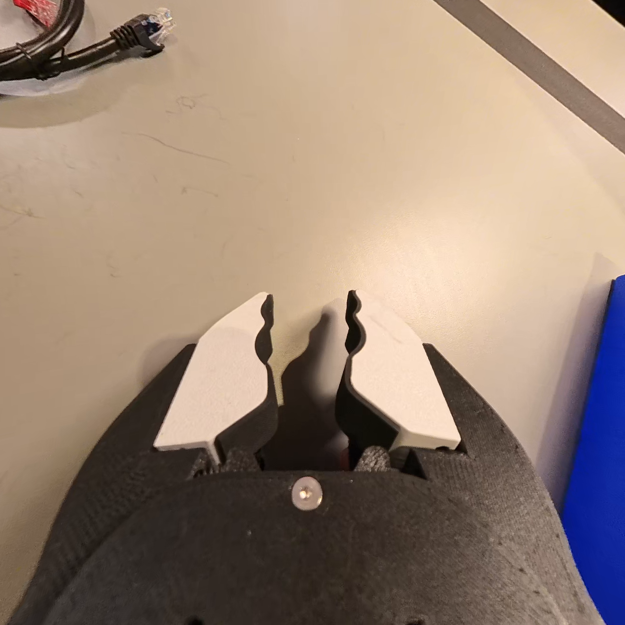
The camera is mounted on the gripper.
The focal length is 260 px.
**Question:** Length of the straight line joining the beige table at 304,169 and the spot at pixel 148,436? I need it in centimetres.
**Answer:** I get 17.1 centimetres.

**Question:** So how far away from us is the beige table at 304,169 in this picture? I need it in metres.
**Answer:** Estimated at 0.175 metres.

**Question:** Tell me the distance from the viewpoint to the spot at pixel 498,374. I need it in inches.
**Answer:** 6.6 inches from the camera.

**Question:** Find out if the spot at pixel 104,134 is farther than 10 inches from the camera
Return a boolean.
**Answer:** false

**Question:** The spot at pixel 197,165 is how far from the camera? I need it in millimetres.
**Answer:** Maybe 160 millimetres.

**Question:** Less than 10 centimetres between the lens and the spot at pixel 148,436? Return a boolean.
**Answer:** true

